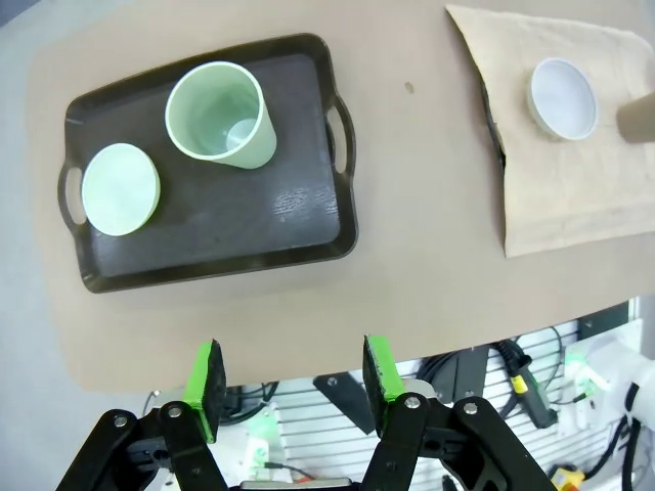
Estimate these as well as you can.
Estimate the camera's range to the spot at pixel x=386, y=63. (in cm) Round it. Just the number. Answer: 44
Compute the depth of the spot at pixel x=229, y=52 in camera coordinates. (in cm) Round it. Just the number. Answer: 42
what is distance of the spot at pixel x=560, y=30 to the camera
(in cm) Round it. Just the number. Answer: 40
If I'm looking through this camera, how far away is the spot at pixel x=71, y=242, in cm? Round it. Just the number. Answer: 48
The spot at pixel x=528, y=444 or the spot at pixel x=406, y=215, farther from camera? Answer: spot at pixel x=528, y=444
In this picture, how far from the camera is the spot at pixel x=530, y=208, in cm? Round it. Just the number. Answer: 43
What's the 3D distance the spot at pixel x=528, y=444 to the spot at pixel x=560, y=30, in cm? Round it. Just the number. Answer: 79
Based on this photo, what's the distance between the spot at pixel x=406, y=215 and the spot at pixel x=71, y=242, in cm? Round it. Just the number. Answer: 49
